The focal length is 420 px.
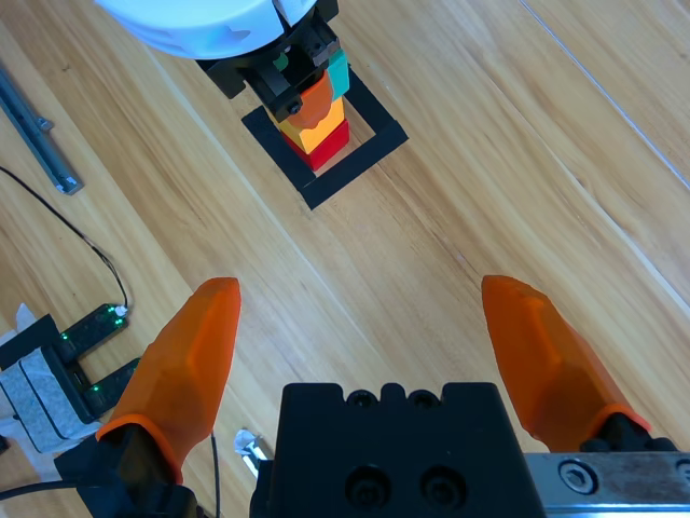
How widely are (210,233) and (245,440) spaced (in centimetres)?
17.0

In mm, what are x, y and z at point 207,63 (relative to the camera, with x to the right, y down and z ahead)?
(-57, -86, 175)

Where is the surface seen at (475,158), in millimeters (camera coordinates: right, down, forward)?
(110, -92, 352)

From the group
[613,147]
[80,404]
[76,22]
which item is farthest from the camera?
[76,22]

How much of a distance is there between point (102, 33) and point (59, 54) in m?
0.043

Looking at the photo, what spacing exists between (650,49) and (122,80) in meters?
0.458

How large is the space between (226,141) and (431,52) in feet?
0.633

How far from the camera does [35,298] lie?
353mm

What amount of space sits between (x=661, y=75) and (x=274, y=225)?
13.78 inches

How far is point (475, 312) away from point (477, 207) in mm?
86

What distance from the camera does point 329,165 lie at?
0.356 meters

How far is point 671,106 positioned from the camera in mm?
350

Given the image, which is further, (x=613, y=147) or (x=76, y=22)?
(x=76, y=22)

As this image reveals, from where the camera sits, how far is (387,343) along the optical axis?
340 mm

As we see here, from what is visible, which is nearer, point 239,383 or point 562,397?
point 562,397

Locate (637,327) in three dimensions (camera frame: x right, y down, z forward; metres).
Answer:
(0.234, 0.047, 0.334)

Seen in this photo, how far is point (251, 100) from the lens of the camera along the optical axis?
14.35 inches

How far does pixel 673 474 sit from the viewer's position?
2.90 inches

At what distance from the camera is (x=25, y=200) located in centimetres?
36.2

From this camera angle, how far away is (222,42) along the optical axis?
14.3 cm

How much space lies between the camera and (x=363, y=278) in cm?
34.6

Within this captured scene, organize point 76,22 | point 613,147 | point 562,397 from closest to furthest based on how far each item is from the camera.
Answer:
point 562,397 < point 613,147 < point 76,22
